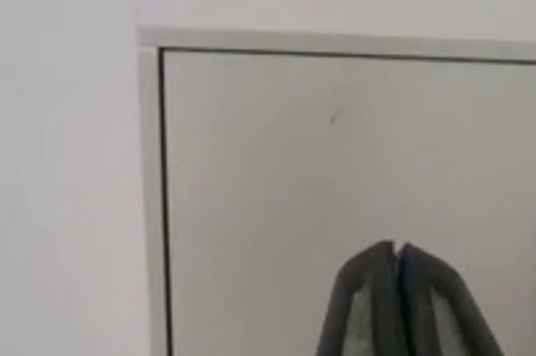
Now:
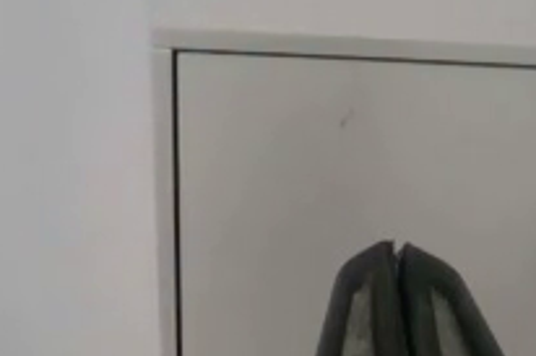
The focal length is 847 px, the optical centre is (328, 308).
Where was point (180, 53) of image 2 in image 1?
[167, 51]
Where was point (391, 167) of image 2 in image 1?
[383, 165]
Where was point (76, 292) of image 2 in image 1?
[67, 292]
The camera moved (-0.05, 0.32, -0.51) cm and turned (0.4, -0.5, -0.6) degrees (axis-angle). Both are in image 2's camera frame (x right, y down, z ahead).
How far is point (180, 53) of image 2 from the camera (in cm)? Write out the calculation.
Match in image 1: (167, 51)
Lens distortion: small
Corrected for the turn = (167, 51) rotated by (-0.4, 0.5, 0.6) degrees = (178, 56)
Shift in y = 56 − 53 = 3 px, too small to triangulate
Depth ≈ 40.3 cm
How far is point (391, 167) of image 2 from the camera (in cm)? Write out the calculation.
Match in image 1: (383, 165)
Lens distortion: small
Corrected for the turn = (383, 165) rotated by (-0.4, 0.5, 0.6) degrees = (392, 172)
Shift in y = 172 − 167 = 5 px, too small to triangulate
Depth ≈ 47.1 cm
